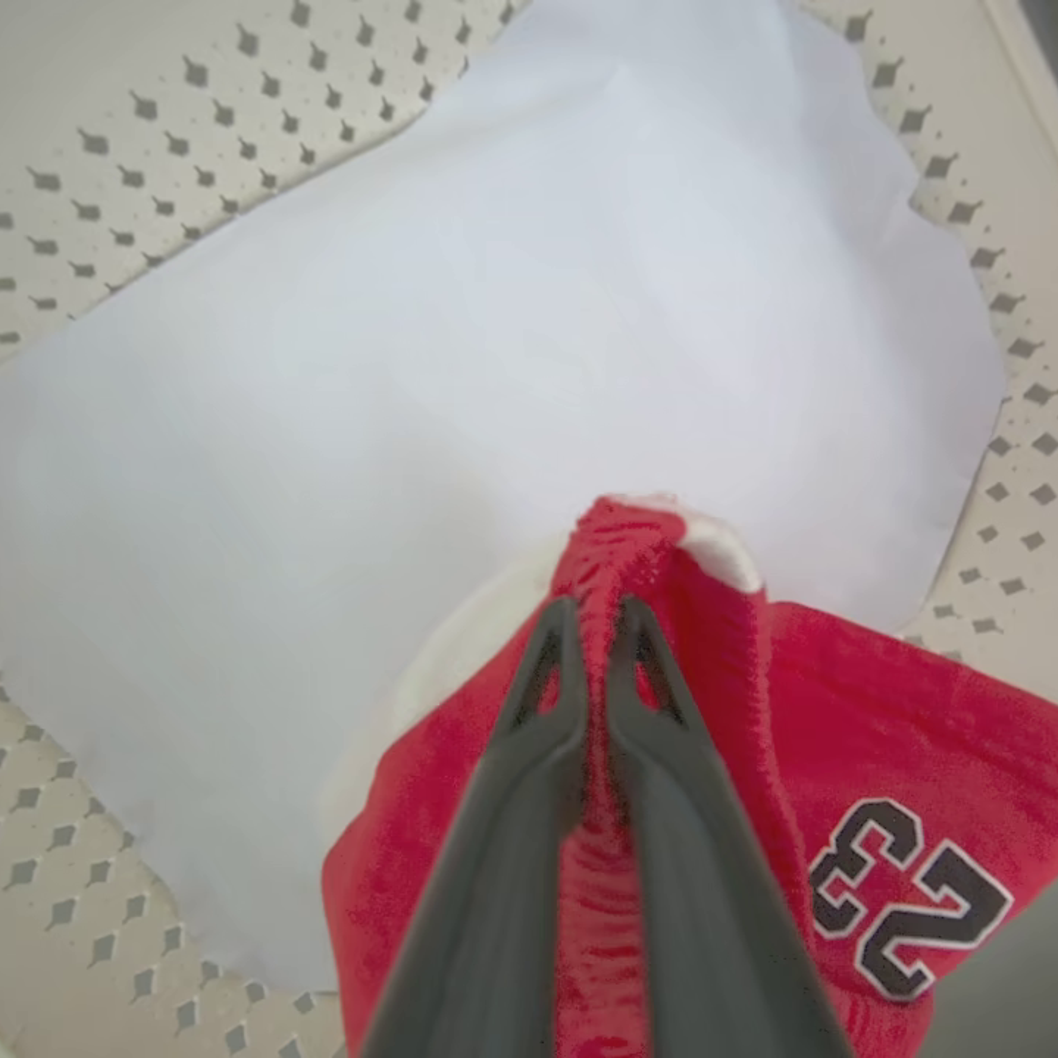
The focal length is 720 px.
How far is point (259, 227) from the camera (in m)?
0.199
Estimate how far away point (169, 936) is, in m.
0.186
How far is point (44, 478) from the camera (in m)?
0.189
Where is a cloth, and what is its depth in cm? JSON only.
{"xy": [616, 291], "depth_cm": 21.7}
